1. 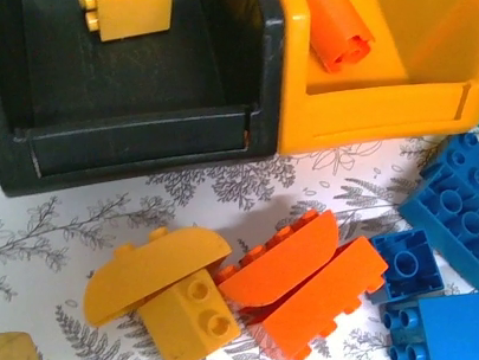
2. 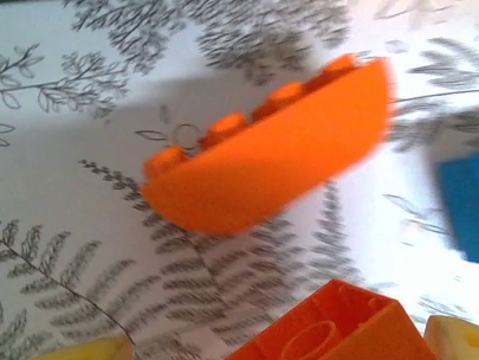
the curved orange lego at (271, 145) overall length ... 60 mm.
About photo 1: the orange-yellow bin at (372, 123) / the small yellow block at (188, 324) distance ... 130 mm.
